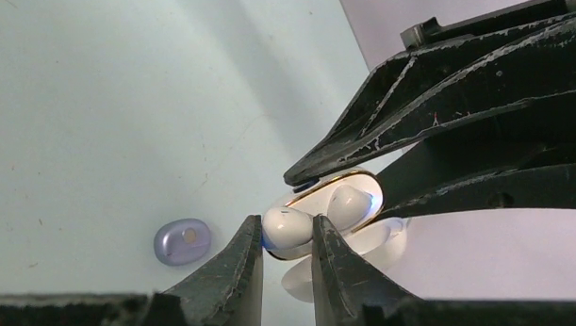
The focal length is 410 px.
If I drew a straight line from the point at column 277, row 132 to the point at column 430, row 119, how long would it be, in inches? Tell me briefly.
Straight-line distance, the point at column 277, row 132 to the point at column 430, row 119: 16.0 in.
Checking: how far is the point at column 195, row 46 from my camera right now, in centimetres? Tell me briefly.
From the viewpoint of this photo, the point at column 195, row 46 is 45.9 cm away.
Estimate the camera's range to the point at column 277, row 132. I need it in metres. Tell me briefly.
The range from the camera to the point at column 277, row 132 is 0.552 m.
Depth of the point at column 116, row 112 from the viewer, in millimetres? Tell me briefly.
The distance between the lens and the point at column 116, row 112 is 397 mm.
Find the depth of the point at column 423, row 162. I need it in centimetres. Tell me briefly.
In this image, the depth of the point at column 423, row 162 is roughly 18.8 cm.
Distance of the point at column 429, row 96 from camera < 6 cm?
No.
